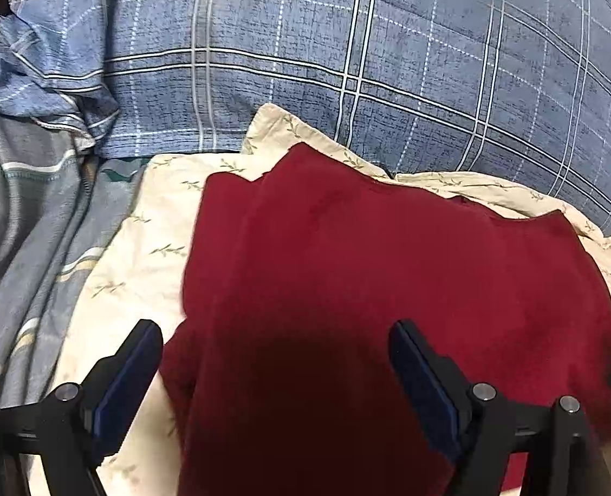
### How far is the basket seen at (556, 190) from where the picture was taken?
basket not found

